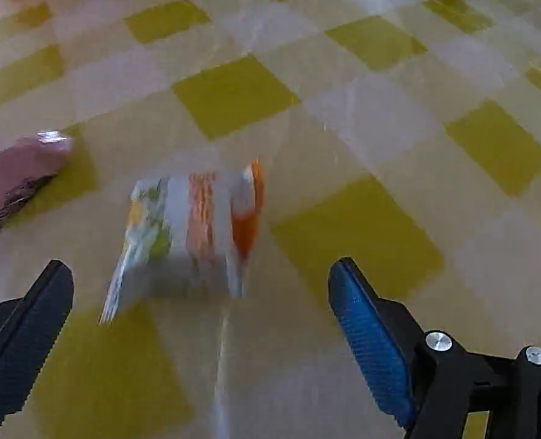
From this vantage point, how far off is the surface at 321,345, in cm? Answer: Around 12.9 cm.
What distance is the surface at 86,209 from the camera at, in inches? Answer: 6.1 in.
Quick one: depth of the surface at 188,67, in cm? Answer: About 21.3 cm.
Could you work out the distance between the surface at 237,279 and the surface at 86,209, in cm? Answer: Around 8.4 cm, point to point.
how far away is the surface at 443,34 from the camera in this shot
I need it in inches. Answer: I'd estimate 9.6 in.
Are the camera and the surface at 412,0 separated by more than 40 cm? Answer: no
